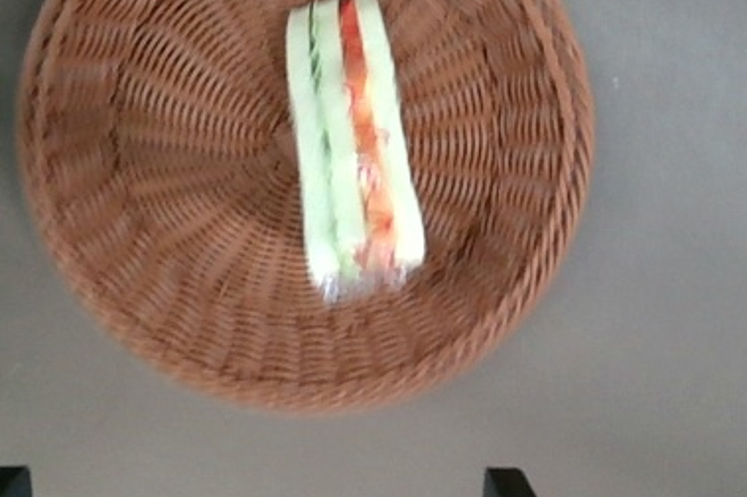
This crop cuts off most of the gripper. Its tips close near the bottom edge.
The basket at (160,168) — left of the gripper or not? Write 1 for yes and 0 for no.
1
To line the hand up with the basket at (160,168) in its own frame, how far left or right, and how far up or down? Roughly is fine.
8 centimeters left, 4 centimeters up.
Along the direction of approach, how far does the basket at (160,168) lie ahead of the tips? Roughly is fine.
Roughly 29 centimeters.
